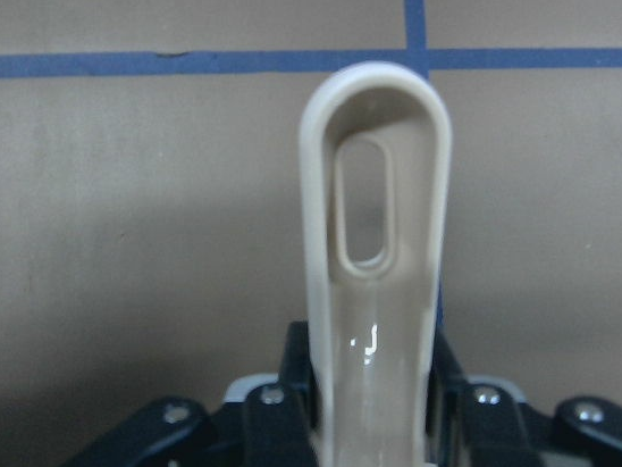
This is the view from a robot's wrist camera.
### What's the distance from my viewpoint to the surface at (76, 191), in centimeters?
Roughly 22.9cm

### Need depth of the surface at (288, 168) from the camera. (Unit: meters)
Roughly 0.239m

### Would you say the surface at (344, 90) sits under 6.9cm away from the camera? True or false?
False

